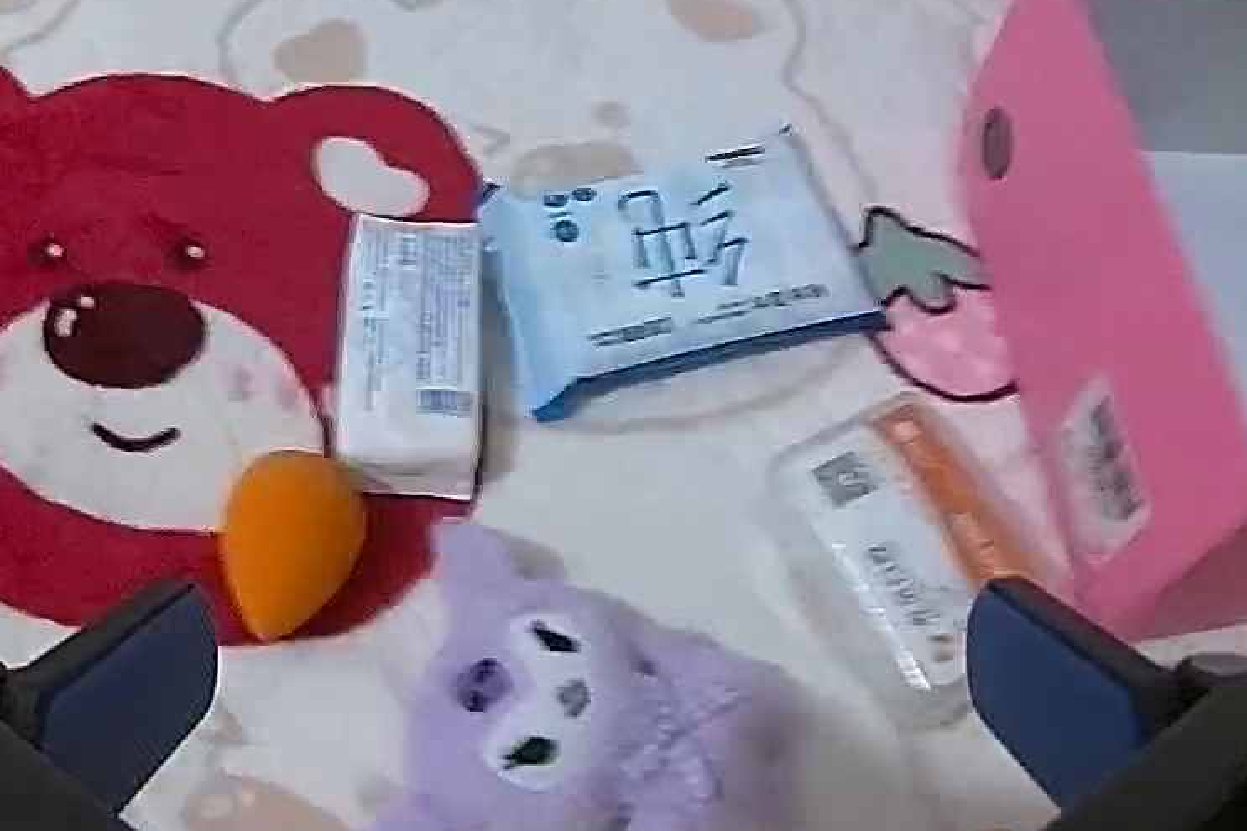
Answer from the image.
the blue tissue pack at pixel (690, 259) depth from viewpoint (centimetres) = 40.7
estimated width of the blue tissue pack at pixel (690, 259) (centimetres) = 6.8
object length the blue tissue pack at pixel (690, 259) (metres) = 0.118
